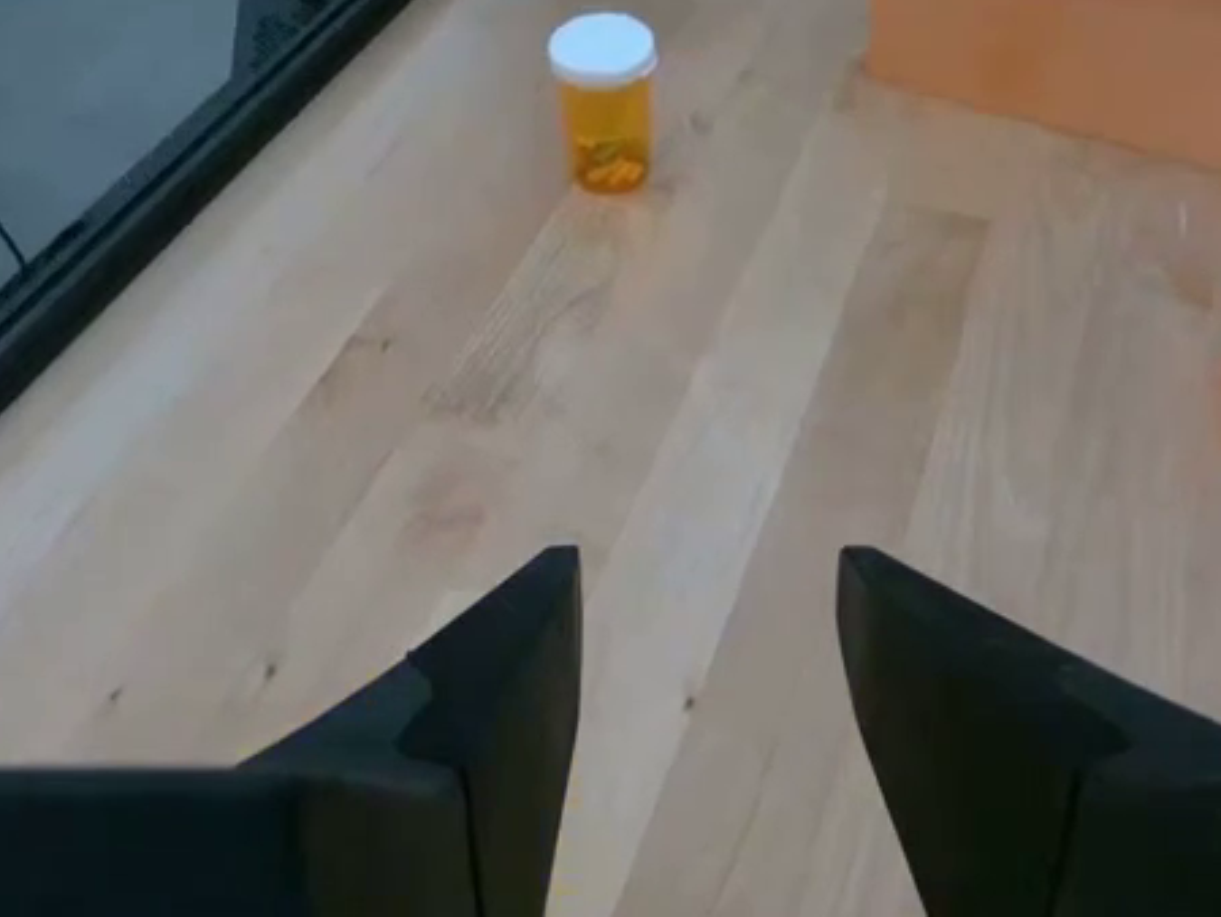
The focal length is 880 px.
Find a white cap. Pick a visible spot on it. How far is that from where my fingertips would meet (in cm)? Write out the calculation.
Where the fingertips would meet: pixel (715, 589), depth ≈ 11.0 cm
White cap: pixel (606, 44), depth ≈ 36.6 cm
Forward = object depth - fingertip depth = 36.6 - 11.0 = 25.6 cm
Right of the fingertips ≈ -2.2 cm
Down from the fingertips ≈ -18.3 cm
Distance = √(forward² + right² + down²) = √(25.6² + (-2.2)² + (-18.3)²) = 31.5 cm
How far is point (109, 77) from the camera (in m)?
1.890
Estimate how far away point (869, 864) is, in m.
0.250
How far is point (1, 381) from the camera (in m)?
0.350
